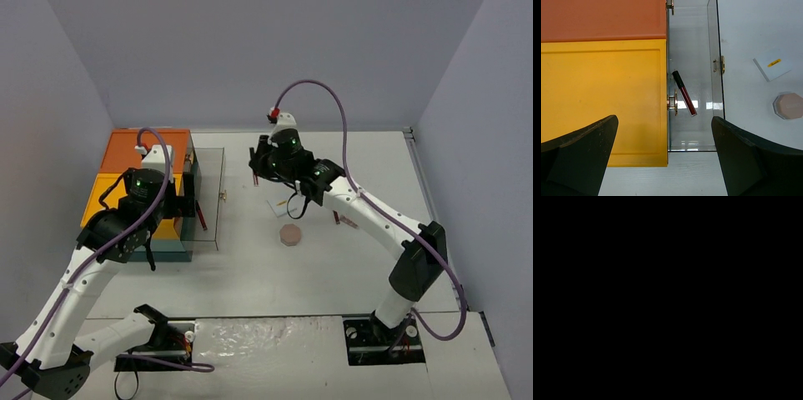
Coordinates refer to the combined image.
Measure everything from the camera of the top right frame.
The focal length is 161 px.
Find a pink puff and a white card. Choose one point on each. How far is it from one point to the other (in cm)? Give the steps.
Pink puff: pixel (787, 105), depth: about 39.1 cm
White card: pixel (772, 64), depth: about 42.7 cm
Difference across the image: about 11.1 cm
Depth difference = 42.7 - 39.1 = 3.6 cm
Distance = sqrt(difference across the image^2 + depth difference^2) = sqrt(11.1^2 + 3.6^2) = 11.7 cm
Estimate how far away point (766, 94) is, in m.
0.43
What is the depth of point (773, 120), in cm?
41.5
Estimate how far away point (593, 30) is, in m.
0.22
